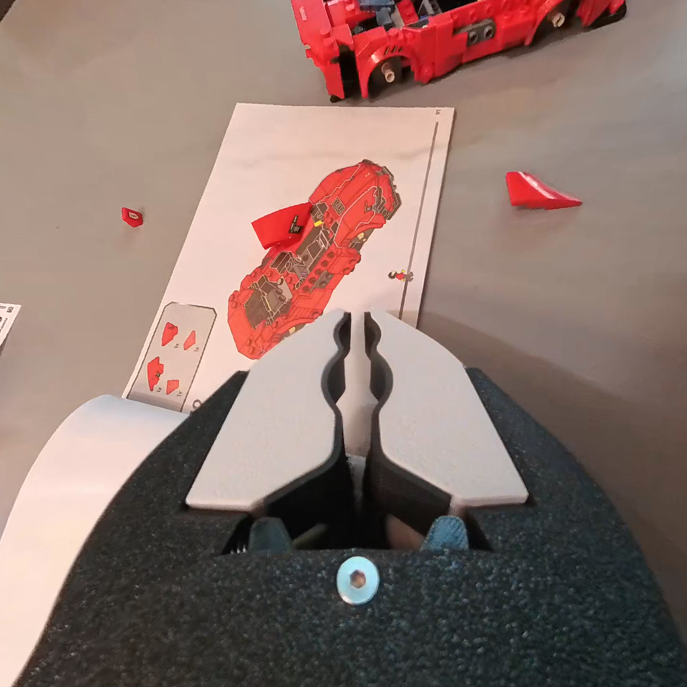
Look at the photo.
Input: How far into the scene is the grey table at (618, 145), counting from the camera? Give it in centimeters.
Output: The grey table at (618, 145) sits about 15.5cm away.
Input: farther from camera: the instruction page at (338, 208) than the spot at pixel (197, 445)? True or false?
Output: True
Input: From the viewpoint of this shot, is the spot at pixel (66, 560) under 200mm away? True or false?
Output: True
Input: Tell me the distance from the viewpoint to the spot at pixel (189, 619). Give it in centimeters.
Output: Approximately 4.8cm.
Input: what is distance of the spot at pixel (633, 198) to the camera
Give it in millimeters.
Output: That's 146mm.
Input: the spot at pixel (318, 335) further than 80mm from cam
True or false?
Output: True
